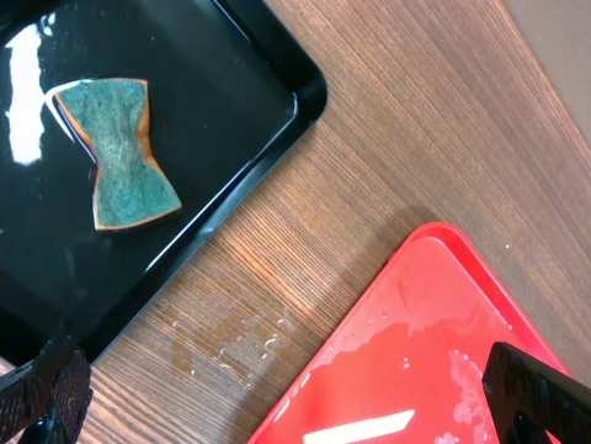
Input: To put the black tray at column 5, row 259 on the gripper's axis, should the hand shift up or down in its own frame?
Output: down
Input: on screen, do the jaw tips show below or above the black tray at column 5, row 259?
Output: below
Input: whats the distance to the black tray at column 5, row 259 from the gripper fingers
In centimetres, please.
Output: 23.5cm
